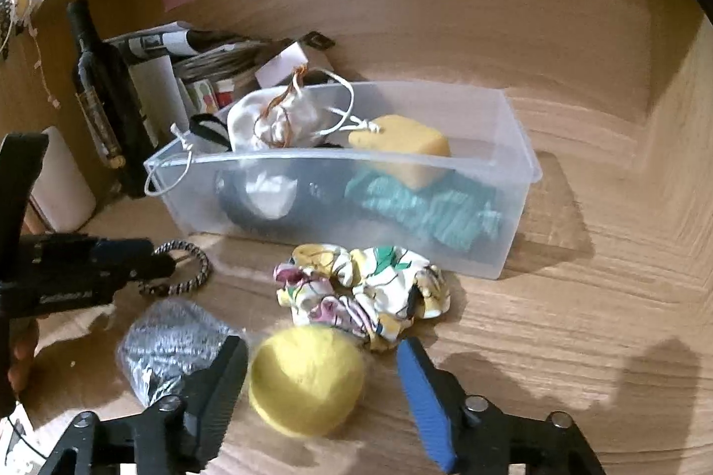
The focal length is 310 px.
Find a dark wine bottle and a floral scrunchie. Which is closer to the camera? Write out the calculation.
Dark wine bottle: at (103, 88), depth ≈ 24.0 cm
Floral scrunchie: at (369, 287), depth ≈ 14.9 cm
Compare the depths: 14.9 < 24.0
Answer: floral scrunchie
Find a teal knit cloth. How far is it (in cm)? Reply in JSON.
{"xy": [424, 212], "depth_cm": 14.8}
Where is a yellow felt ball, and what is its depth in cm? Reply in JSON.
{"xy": [307, 382], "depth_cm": 10.6}
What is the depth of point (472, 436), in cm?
6.1
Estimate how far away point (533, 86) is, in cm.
25.0
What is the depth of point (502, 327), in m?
0.140
